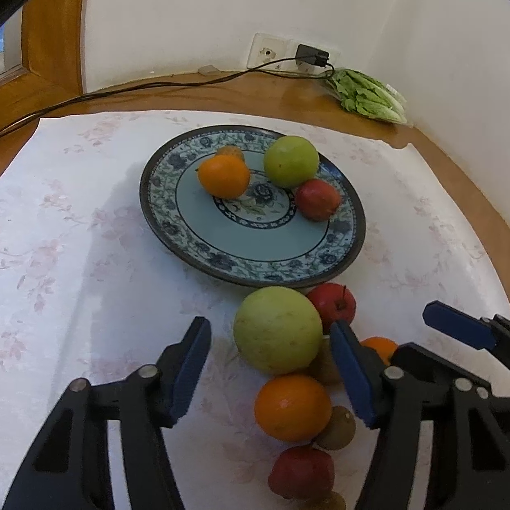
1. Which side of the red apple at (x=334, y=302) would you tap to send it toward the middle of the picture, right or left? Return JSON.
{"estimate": "right"}
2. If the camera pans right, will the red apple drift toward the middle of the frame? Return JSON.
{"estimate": "yes"}
